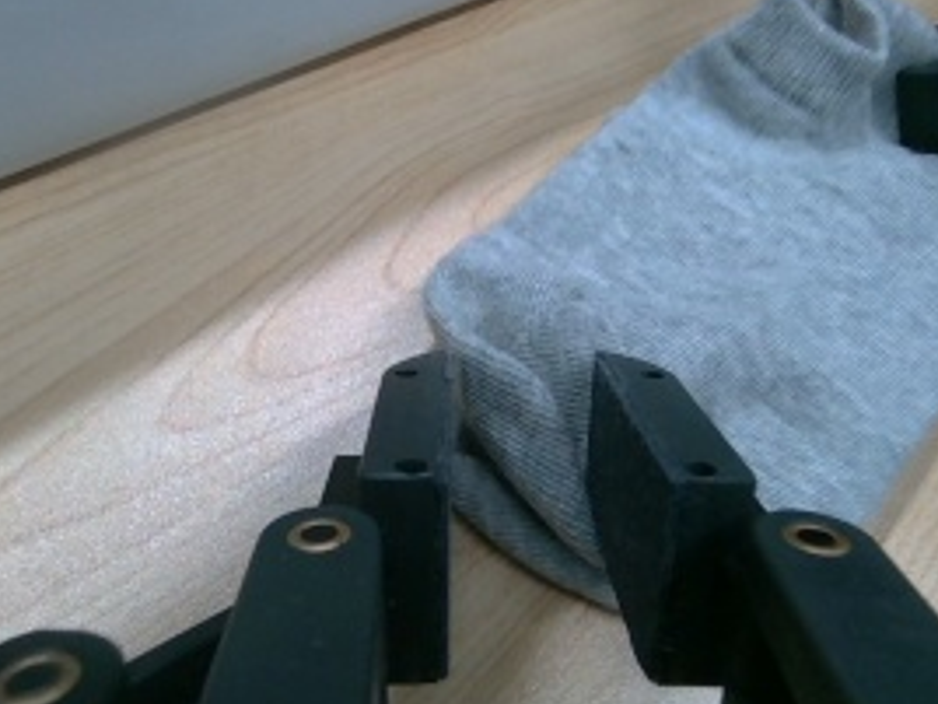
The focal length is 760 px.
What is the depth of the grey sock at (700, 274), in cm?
12.4
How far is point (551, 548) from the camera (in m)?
0.103
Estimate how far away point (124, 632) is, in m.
0.095
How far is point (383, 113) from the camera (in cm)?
15.9
